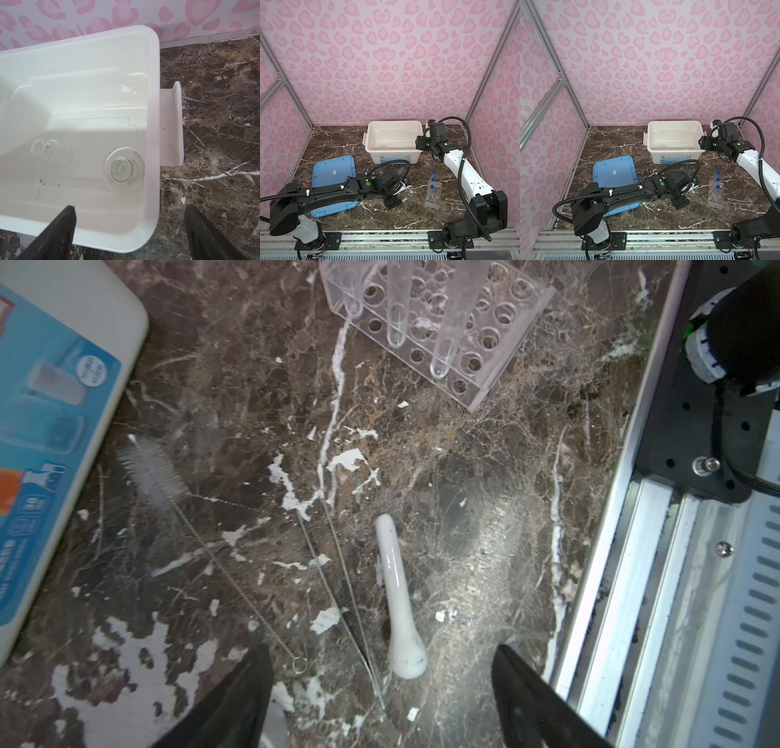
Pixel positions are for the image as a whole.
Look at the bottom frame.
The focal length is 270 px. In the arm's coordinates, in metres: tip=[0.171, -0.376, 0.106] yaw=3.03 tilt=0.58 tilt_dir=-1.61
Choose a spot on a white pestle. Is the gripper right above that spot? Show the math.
White pestle: at (397, 590)
Where the gripper would land: (382, 597)
Error right in the picture ≈ 0.009 m
Error up in the picture ≈ 0.007 m
Picture right, in the arm's axes = (cos(yaw), sin(yaw)) = (cos(3.03), sin(3.03)) = (-0.994, 0.111)
Picture up, in the arm's axes = (-sin(yaw), cos(yaw)) = (-0.111, -0.994)
Move = error right × picture right + error up × picture up = 0.009 × (-0.994, 0.111) + 0.007 × (-0.111, -0.994) = (-0.010, -0.006) m
Target = tip + move = (0.171, -0.376) + (-0.010, -0.006) = (0.161, -0.382) m
Length of the move = √((-0.010)² + (-0.006)²) = 0.012 m
Lined up (within 0.02 m)? 0.012 < 0.02, so yes
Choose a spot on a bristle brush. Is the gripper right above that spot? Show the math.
Bristle brush: at (153, 474)
Where the gripper would land: (382, 597)
Error right in the picture ≈ -0.171 m
Error up in the picture ≈ 0.083 m
Picture right, in the arm's axes = (cos(yaw), sin(yaw)) = (cos(3.03), sin(3.03)) = (-0.994, 0.111)
Picture up, in the arm's axes = (-sin(yaw), cos(yaw)) = (-0.111, -0.994)
Move = error right × picture right + error up × picture up = -0.171 × (-0.994, 0.111) + 0.083 × (-0.111, -0.994) = (0.161, -0.101) m
Target = tip + move = (0.171, -0.376) + (0.161, -0.101) = (0.332, -0.477) m
Length of the move = √(0.161² + (-0.101)²) = 0.190 m
Lined up (within 0.02 m)? 0.190 ≥ 0.02, so no
